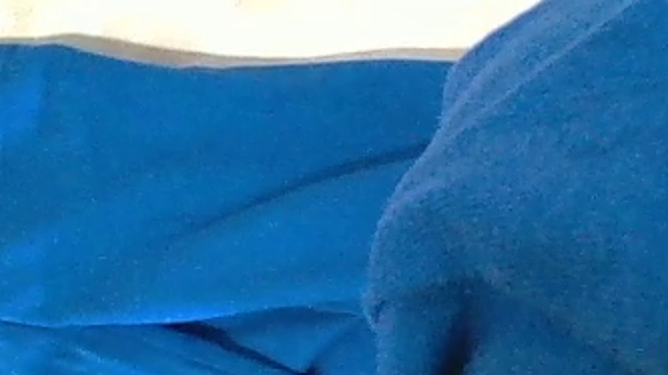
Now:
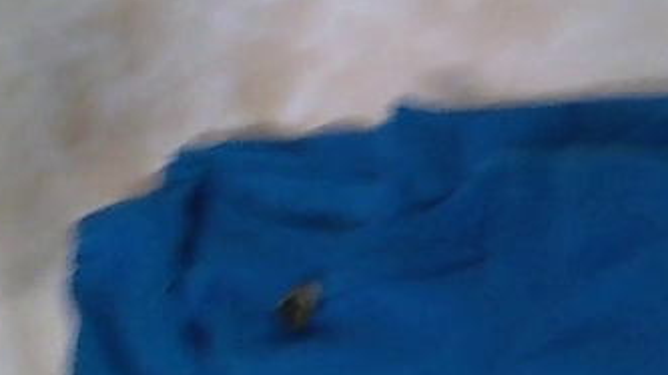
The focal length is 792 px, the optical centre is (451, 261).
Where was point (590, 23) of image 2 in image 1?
out of view
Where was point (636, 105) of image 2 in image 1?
out of view
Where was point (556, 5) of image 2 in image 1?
out of view
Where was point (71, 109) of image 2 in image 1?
out of view
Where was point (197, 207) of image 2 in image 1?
out of view
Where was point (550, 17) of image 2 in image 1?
out of view
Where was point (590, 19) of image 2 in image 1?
out of view
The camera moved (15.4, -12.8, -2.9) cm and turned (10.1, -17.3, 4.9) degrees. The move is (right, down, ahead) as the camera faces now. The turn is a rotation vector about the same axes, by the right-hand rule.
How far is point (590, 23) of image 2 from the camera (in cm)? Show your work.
Same point in image 1: out of view, so can't triangulate
Estimated depth ≈ 24.4 cm
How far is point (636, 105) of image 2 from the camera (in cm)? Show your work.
Same point in image 1: out of view, so can't triangulate
Estimated depth ≈ 22.9 cm
